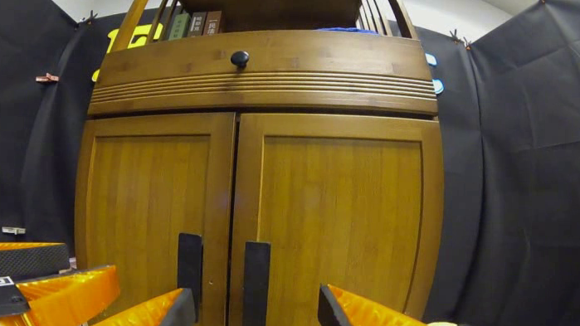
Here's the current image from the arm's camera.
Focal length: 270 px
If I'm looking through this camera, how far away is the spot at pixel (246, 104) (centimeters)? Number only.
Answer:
35.0
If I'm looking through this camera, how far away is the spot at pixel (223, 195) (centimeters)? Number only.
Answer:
33.6
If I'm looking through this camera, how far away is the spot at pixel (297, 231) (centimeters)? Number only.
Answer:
32.4
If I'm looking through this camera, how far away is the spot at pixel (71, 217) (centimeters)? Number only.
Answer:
76.1
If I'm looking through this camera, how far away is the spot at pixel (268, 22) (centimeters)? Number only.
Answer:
81.8
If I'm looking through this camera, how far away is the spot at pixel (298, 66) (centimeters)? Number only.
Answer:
36.0
